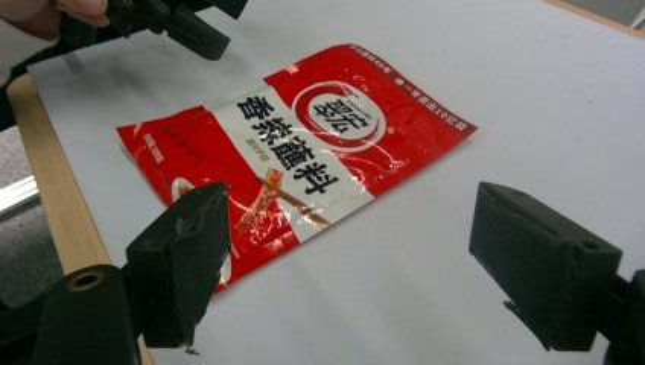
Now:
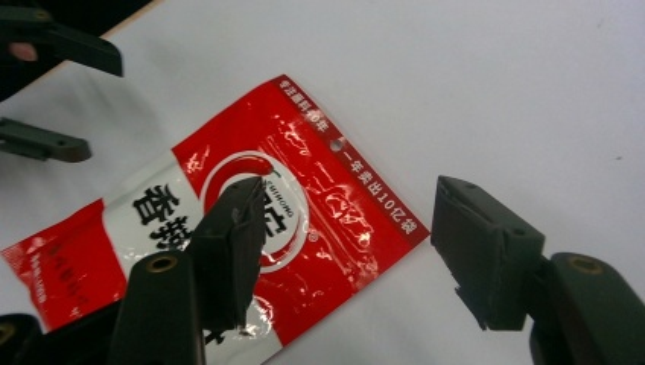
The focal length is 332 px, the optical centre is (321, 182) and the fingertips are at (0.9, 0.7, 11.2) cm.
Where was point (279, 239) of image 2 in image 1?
[364, 130]
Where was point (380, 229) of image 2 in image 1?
[439, 128]
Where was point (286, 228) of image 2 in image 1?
[368, 125]
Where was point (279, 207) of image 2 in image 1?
[360, 113]
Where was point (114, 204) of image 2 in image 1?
[218, 106]
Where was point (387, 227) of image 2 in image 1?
[444, 127]
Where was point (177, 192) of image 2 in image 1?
[271, 102]
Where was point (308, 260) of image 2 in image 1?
[388, 144]
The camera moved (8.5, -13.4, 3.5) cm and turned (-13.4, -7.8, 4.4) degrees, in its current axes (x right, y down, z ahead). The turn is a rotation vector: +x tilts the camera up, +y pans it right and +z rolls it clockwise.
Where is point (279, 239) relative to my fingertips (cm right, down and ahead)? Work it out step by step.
Match in image 1: (364, 130)
Lens distortion: small
Corrected for the turn = (364, 130) rotated by (13.4, 7.8, -4.4) degrees = (408, 38)
Disparity in y = 38 - 239 = -201 px
Pixels from centre = 38 - 182 = -144 px
Depth = (focal length * move down - pixels from centre * move ahead) / disparity = (332 * (-13.4) - (-144) * 3.5) / (-201) = (-4448.8 - (-504)) / (-201) = -3944.8 / (-201) = 19.6 cm
Right of the camera = (x - centre x) * depth / focal length = (279 - 321) * 19.6 / 332 = -2.5 cm
Down from the camera = (y - centre y) * depth / focal length = (239 - 182) * 19.6 / 332 = 3.4 cm
Offset = (right, down, depth) - fingertips = (-2.5, 3.4, 19.6) - (0.9, 0.7, 11.2) = (-3.4, 2.7, 8.4) cm
Would closing now pinch that exact spot? no
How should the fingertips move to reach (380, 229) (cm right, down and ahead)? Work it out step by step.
Match in image 1: (439, 128)
Lens distortion: small
Corrected for the turn = (439, 128) rotated by (13.4, 7.8, -4.4) degrees = (496, 25)
Disparity in y = 25 - 229 = -204 px
Pixels from centre = 25 - 182 = -157 px
Depth = (focal length * move down - pixels from centre * move ahead) / disparity = (332 * (-13.4) - (-157) * 3.5) / (-204) = (-4448.8 - (-549.5)) / (-204) = -3899.3 / (-204) = 19.1 cm
Right of the camera = (x - centre x) * depth / focal length = (380 - 321) * 19.1 / 332 = 3.4 cm
Down from the camera = (y - centre y) * depth / focal length = (229 - 182) * 19.1 / 332 = 2.7 cm
Offset = (right, down, depth) - fingertips = (3.4, 2.7, 19.1) - (0.9, 0.7, 11.2) = (2.5, 2.0, 7.9) cm
Would closing now pinch that exact spot? no
